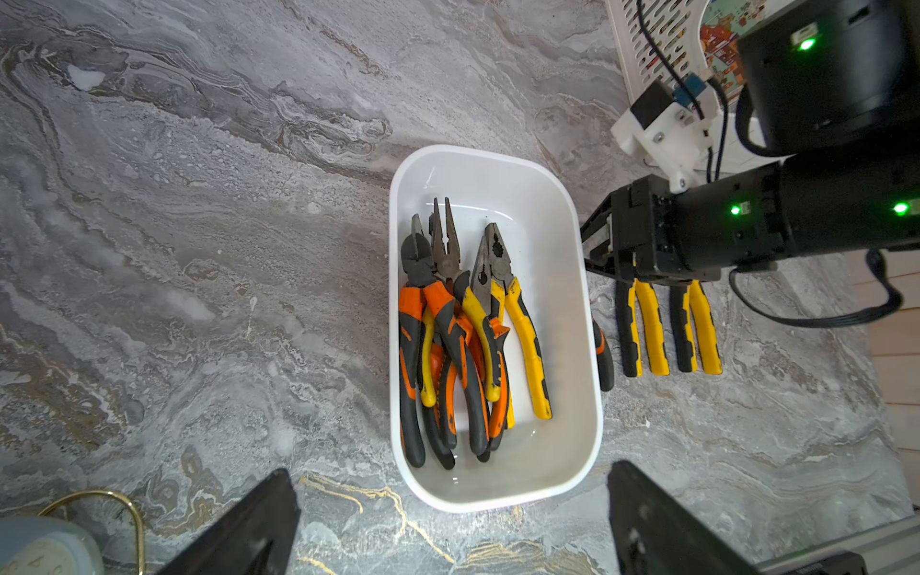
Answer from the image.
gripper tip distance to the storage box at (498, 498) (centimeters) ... 13.8
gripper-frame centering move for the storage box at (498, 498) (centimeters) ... 3.0 to the right, 11.7 down
